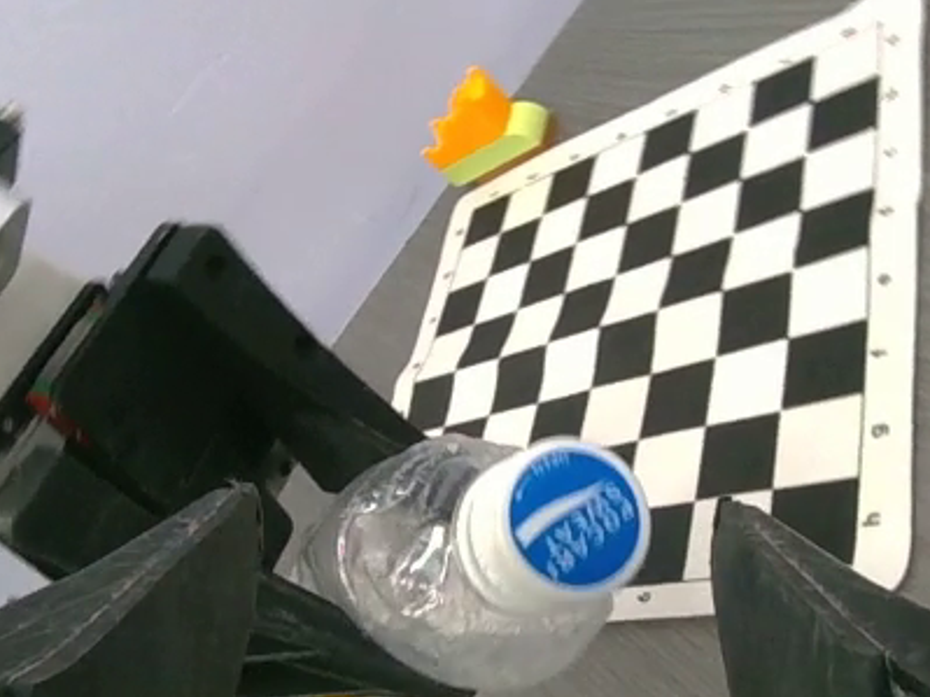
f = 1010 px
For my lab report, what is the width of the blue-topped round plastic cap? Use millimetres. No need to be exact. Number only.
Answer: 28
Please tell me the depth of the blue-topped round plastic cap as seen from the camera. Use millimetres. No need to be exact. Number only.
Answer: 194
